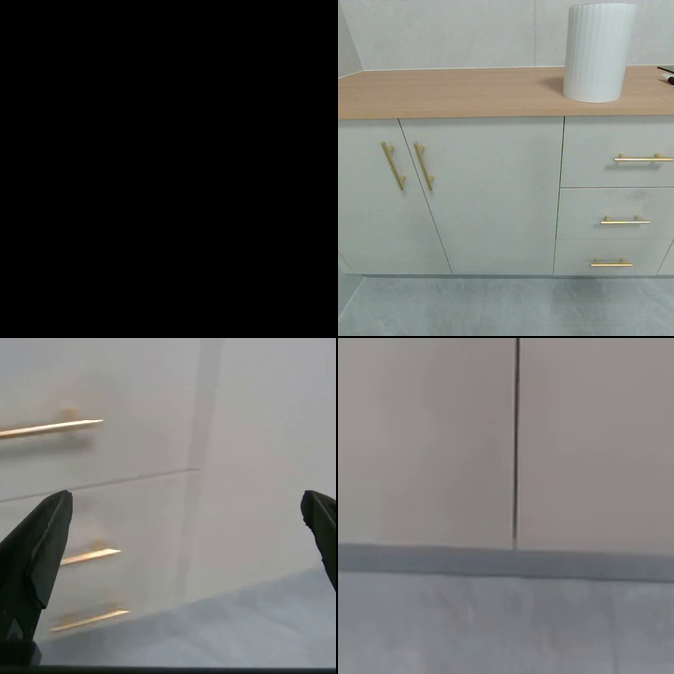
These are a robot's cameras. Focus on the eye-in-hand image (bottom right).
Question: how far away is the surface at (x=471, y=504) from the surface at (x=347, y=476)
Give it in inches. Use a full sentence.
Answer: A string stretched from the surface at (x=347, y=476) to the surface at (x=471, y=504) would measure 5.7 in.

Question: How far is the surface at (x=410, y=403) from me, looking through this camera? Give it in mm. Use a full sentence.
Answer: From the lens, the surface at (x=410, y=403) is about 739 mm away.

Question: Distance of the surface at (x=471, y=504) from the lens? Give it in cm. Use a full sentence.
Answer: Relative to the camera, the surface at (x=471, y=504) sits at a depth of 84.3 cm.

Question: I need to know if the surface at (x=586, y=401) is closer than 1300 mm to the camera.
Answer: Yes

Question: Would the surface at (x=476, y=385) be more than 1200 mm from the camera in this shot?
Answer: No

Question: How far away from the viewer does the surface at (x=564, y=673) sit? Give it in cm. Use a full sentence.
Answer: The surface at (x=564, y=673) appears at a camera distance of 91.7 cm.

